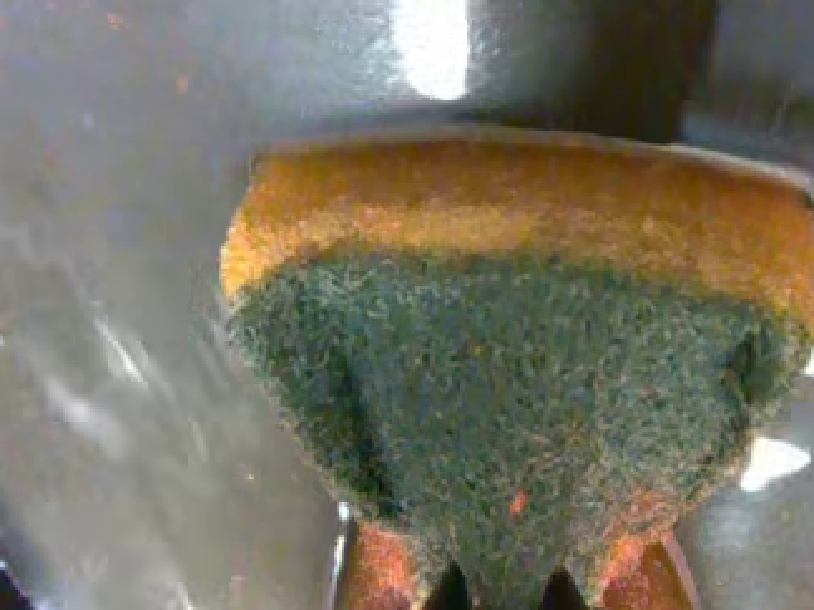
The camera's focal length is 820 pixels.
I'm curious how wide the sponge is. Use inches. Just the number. 2.4
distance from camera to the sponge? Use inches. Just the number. 3.4
